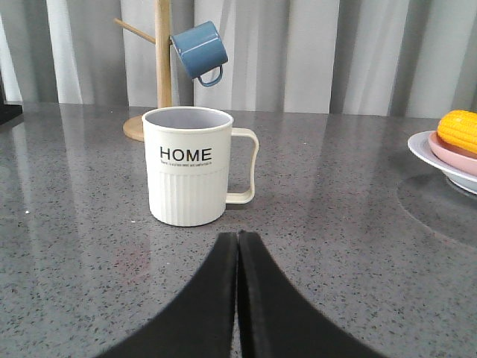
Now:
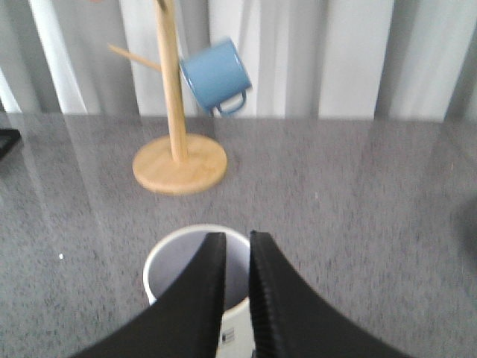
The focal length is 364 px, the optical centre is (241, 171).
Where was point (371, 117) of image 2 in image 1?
[327, 112]
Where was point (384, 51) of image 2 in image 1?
[333, 54]
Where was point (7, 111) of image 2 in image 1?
[9, 99]
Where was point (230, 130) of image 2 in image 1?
hidden
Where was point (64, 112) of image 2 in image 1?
[62, 103]
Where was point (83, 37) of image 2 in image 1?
[87, 37]
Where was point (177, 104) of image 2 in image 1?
[165, 70]
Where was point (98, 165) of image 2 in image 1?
[93, 128]
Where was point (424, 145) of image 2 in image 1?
[370, 126]
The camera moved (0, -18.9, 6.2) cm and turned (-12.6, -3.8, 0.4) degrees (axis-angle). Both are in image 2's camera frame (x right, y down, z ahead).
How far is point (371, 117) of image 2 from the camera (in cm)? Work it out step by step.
Match in image 1: (327, 112)
Lens distortion: small
Corrected for the turn = (327, 112) rotated by (12.6, 3.8, -0.4) degrees = (359, 23)
Shift in y = 23 - 117 = -94 px
Pixels from centre = 23 - 171 = -148 px
Depth = (focal length × move down - pixels from centre × move ahead) / shift = (364 × (-18.9) - (-148) × 6.2) / (-94) = (-6879.6 - (-917.6)) / (-94) = -5962 / (-94) = 63.4 cm
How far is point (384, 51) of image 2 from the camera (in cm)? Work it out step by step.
Match in image 1: (333, 54)
Lens distortion: small
Corrected for the turn = (333, 54) rotated by (12.6, 3.8, -0.4) degrees = (369, -47)
Shift in y = -47 - 51 = -98 px
Pixels from centre = -47 - 171 = -218 px
Depth = (focal length × move down - pixels from centre × move ahead) / shift = (364 × (-18.9) - (-218) × 6.2) / (-98) = (-6879.6 - (-1351.6)) / (-98) = -5528 / (-98) = 56.4 cm
